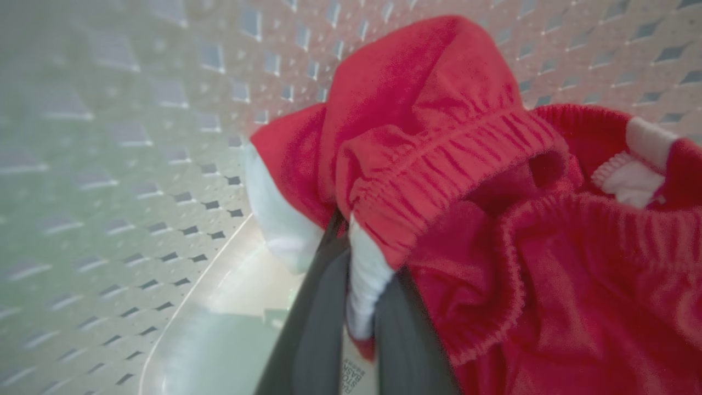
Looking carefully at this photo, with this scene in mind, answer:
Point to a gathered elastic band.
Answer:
[439, 158]

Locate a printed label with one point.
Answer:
(351,379)

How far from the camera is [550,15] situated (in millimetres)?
168
